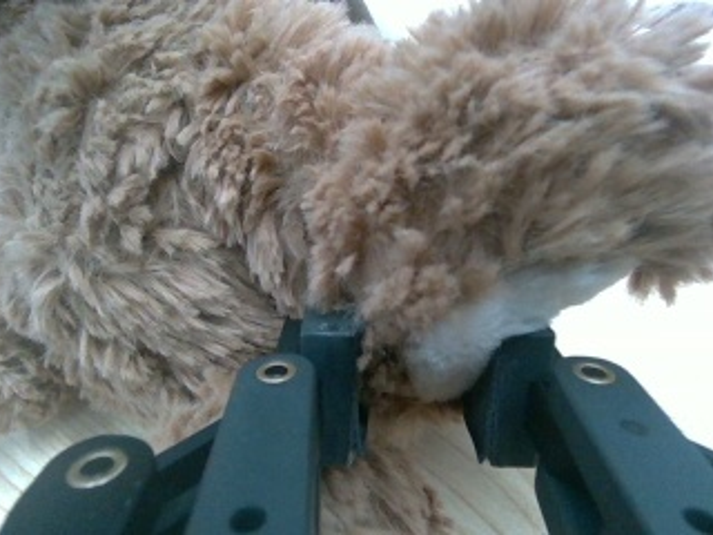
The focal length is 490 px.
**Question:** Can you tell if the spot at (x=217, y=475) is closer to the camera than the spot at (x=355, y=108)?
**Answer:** Yes

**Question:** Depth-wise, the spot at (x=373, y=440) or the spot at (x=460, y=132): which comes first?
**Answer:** spot at (x=460, y=132)

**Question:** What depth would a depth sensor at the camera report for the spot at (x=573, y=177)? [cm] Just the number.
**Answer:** 6.7

